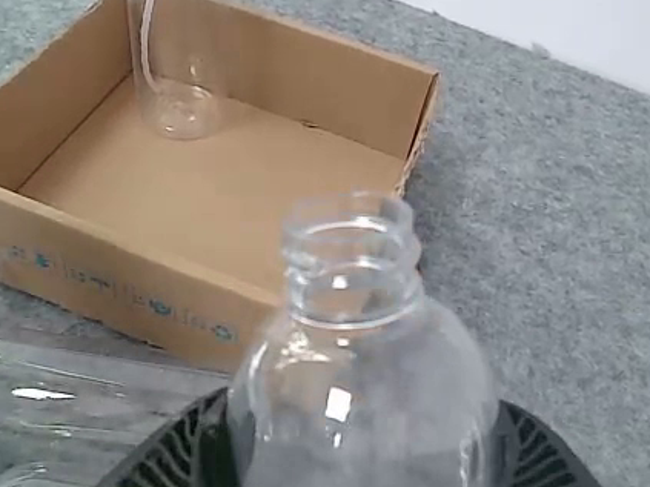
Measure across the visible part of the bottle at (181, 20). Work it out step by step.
True size ~ 4.5 cm
Endpoints: (129, 20), (223, 20)
Size in pixels = 223 - 129 = 94 px
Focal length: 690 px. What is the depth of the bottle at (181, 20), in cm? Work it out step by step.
Distance = focal length * true size / size in pixels = 690 * 4.5 / 94 = 33.0 cm
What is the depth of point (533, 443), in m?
0.12
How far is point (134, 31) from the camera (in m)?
0.34
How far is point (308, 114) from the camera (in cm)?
38.4
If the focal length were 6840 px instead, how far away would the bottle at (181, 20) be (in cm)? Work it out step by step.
Distance = focal length * true size / size in pixels = 6840 * 4.5 / 94 = 327.4 cm
